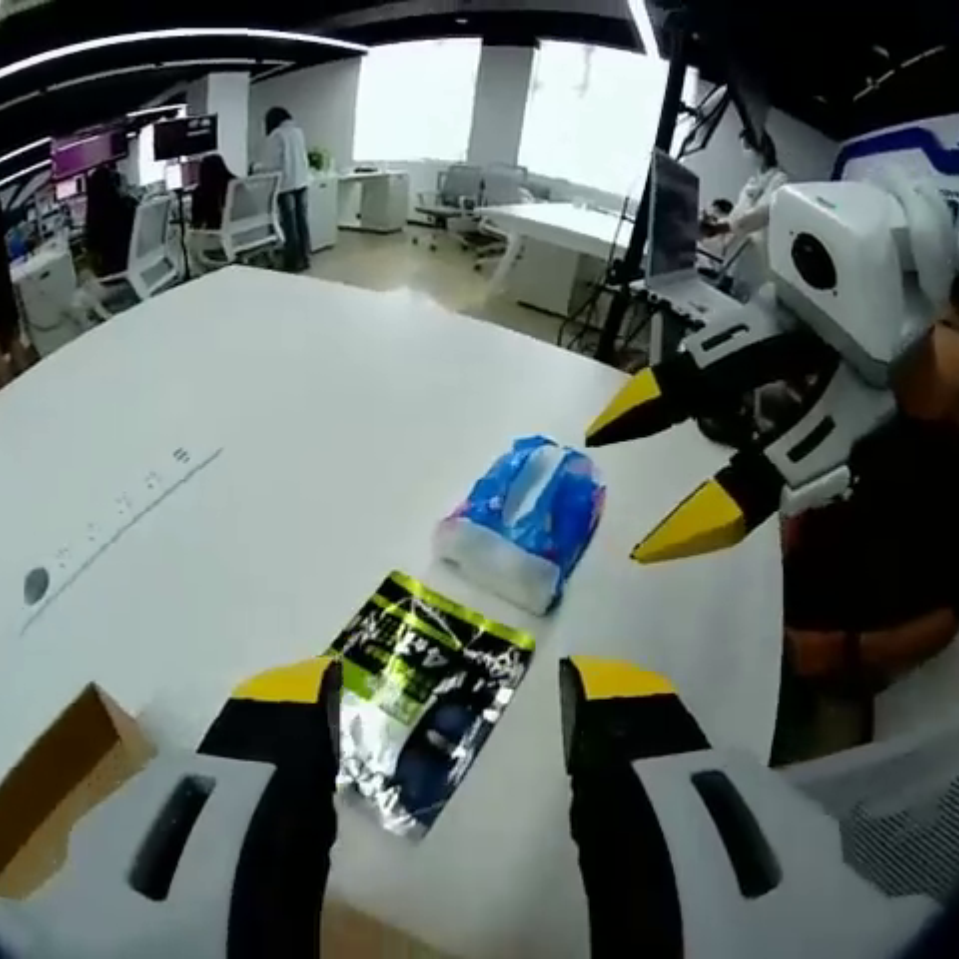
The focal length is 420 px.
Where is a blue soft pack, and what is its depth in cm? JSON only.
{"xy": [522, 516], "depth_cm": 28.0}
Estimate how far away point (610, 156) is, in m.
3.205
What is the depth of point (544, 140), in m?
3.383
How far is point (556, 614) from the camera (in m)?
0.297
